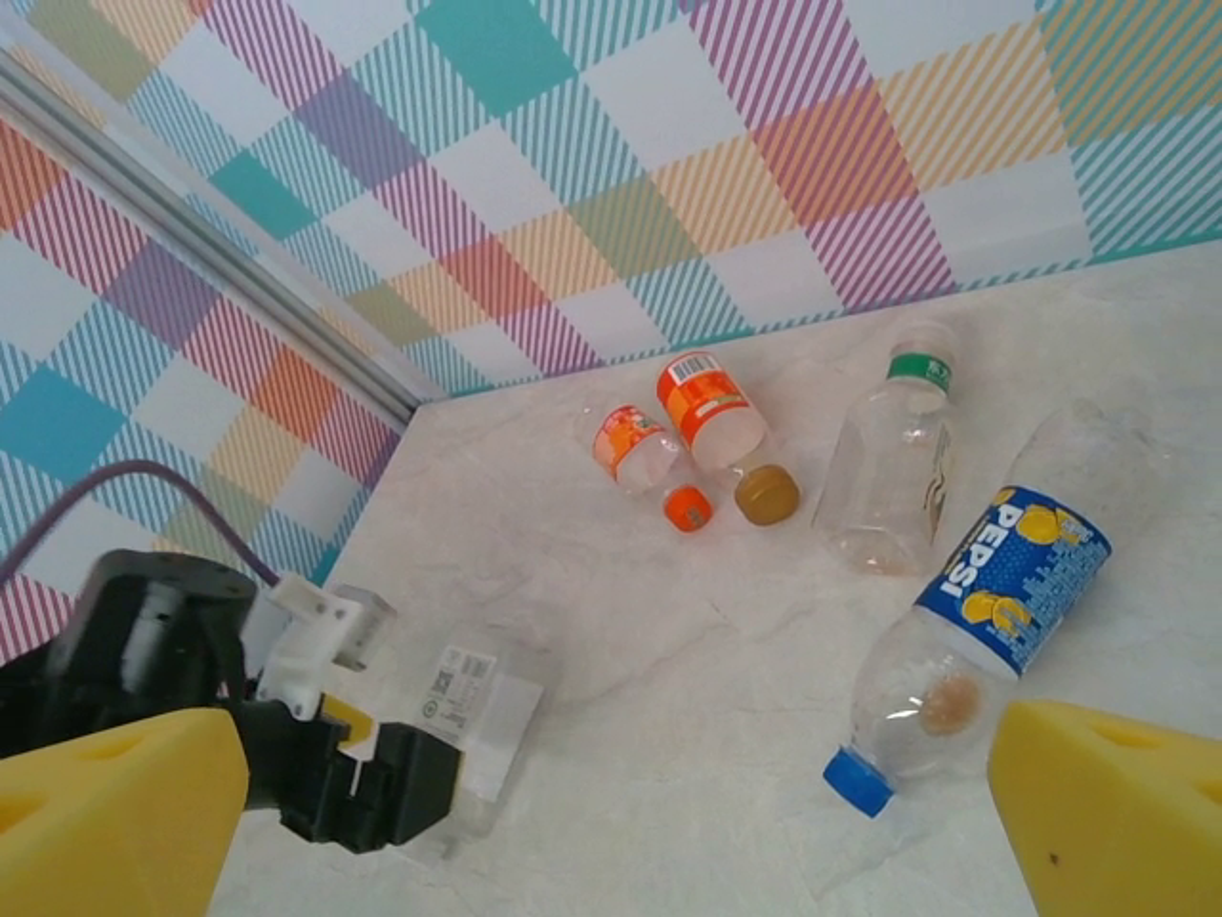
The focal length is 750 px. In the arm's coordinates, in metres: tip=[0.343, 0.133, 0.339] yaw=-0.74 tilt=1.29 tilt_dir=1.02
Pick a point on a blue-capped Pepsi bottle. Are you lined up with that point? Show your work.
Blue-capped Pepsi bottle: pixel (1003, 574)
Where the gripper would land if it went straight down: below the image
Error right in the image ≈ 0.047 m
Error up in the image ≈ 0.166 m
Image right, in the arm's axes = (cos(yaw), sin(yaw)) = (cos(-0.74), sin(-0.74)) = (0.738, -0.674)
Image up, in the arm's axes = (-sin(yaw), cos(yaw)) = (0.674, 0.738)
Move = error right × image right + error up × image up = 0.047 × (0.738, -0.674) + 0.166 × (0.674, 0.738) = (0.147, 0.091) m
Target = tip + move = (0.343, 0.133) + (0.147, 0.091) = (0.490, 0.224) m
Length of the move = √(0.147² + 0.091²) = 0.173 m
Lined up (within 0.02 m)? 0.173 ≥ 0.02, so no
